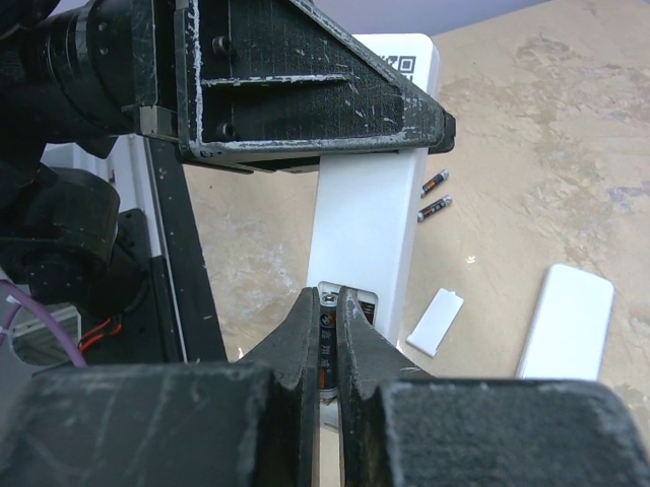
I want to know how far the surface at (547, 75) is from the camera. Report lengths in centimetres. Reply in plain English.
In camera coordinates, the surface at (547, 75) has a depth of 51.3 cm.
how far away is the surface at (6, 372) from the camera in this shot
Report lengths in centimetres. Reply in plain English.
From where the picture was taken, the surface at (6, 372) is about 36.0 cm away.
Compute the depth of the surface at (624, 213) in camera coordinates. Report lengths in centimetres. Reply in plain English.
The surface at (624, 213) sits 39.4 cm from the camera.
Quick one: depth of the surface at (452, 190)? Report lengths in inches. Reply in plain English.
From the lens, the surface at (452, 190) is about 16.8 in away.
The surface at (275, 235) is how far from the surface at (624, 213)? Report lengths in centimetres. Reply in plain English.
Measured point to point, the surface at (624, 213) and the surface at (275, 235) are 35.2 cm apart.
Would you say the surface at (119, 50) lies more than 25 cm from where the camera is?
nope
